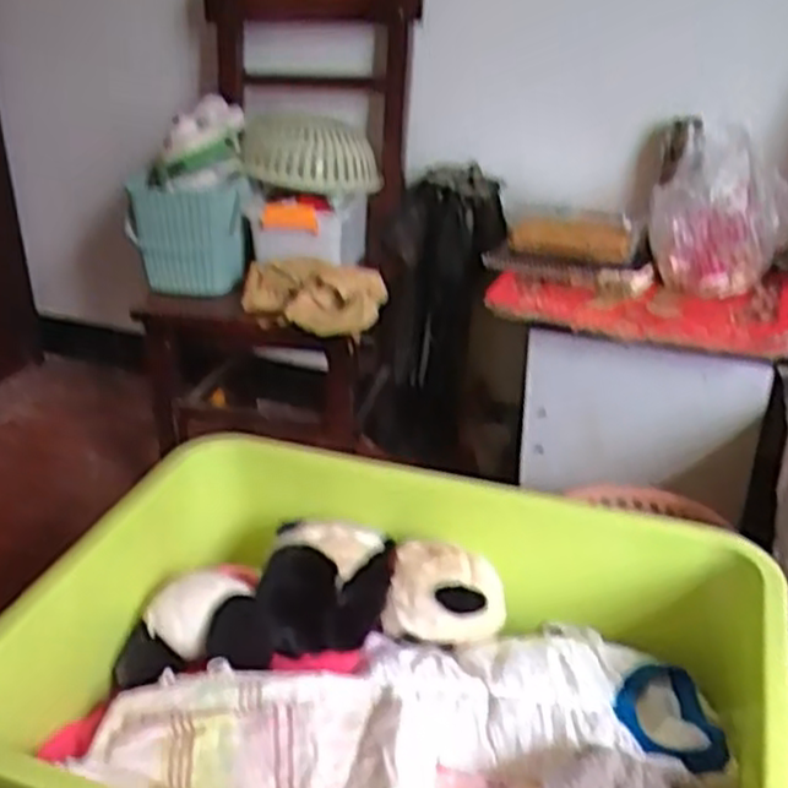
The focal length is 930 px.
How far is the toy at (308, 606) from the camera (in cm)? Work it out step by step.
Opposite edges: (122, 642), (503, 592)
Real size ≈ 39.7 cm
Apparent size = √((503 - 122)² + (642 - 592)²) = 384 px
Depth = focal length × real size / apparent size = 930 × 39.7 / 384 = 96.1 cm
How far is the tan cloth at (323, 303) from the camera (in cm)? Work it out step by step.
Opposite edges: (244, 283), (384, 306)
Real size ≈ 19.3 cm
Apparent size = √((384 - 244)² + (306 - 283)²) = 142 px
Depth = focal length × real size / apparent size = 930 × 19.3 / 142 = 126.4 cm
